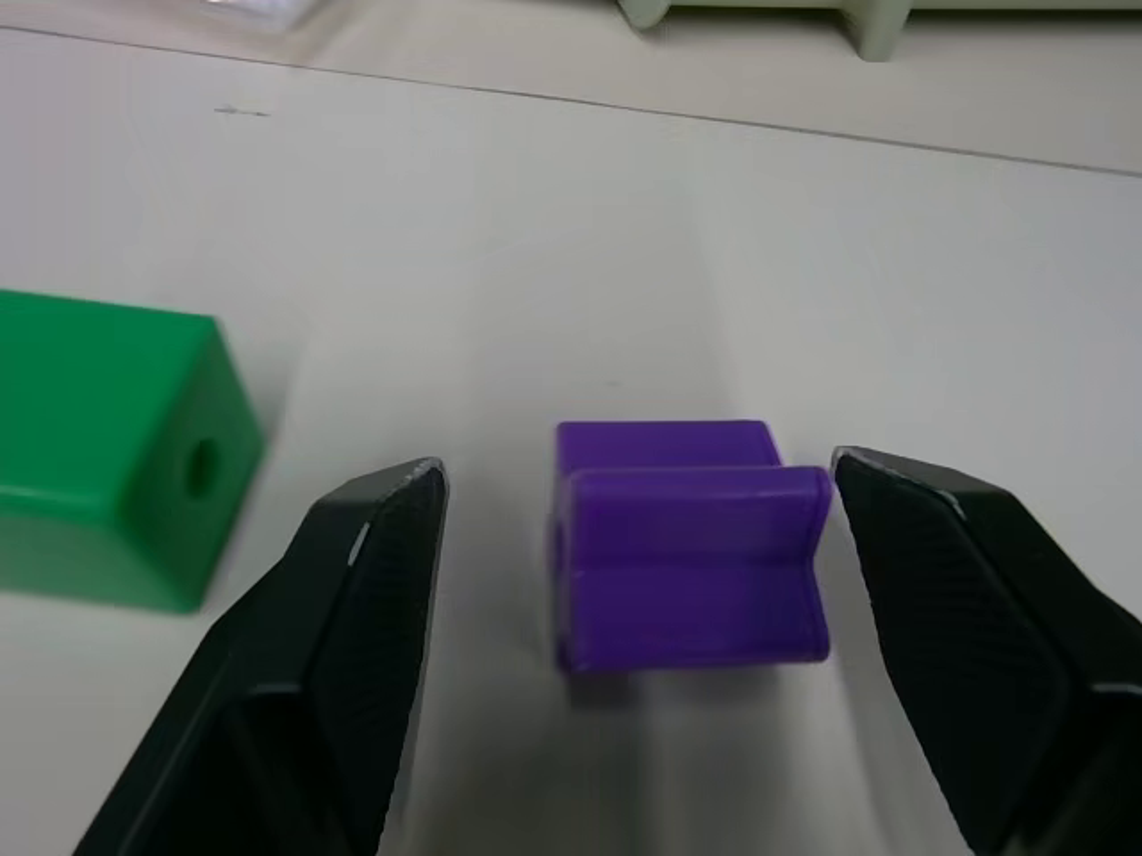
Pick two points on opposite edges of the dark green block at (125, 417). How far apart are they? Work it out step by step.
Actual size ≈ 3.9 cm
Opposite edges: (101, 604), (140, 308)
Size in the image = √((140 - 101)² + (604 - 308)²) = 299 px
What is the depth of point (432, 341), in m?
0.126
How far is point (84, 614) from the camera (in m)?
0.090
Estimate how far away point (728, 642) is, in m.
0.078
